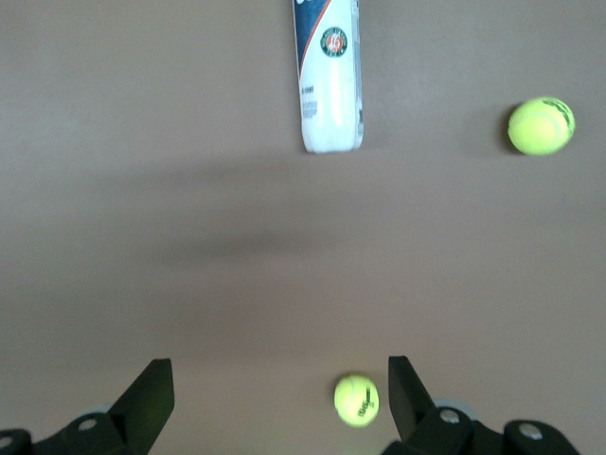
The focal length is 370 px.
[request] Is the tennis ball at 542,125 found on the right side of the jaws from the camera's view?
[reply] yes
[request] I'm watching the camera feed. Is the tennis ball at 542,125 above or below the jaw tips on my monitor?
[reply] In the 2D image, the tennis ball at 542,125 is above the jaw tips.
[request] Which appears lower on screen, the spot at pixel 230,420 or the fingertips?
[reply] In the image, the spot at pixel 230,420 appears lower than the fingertips.
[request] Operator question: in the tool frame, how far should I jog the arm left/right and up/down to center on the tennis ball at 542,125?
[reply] You'd move 286 mm right and 148 mm up.
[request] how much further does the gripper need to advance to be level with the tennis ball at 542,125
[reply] About 270 mm, forward only.
